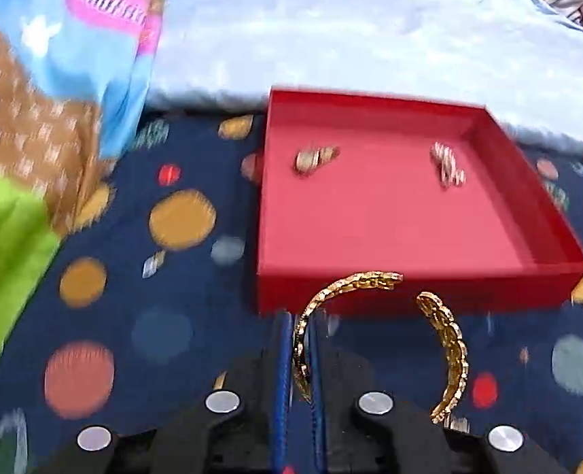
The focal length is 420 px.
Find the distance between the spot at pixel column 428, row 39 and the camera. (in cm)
60.4 cm.
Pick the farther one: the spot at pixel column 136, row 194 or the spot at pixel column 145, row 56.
The spot at pixel column 145, row 56.
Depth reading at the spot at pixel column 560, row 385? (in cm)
23.8 cm.
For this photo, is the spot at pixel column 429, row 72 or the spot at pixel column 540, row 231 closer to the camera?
The spot at pixel column 540, row 231.
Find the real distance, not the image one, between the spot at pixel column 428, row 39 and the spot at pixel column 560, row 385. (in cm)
56.6 cm.
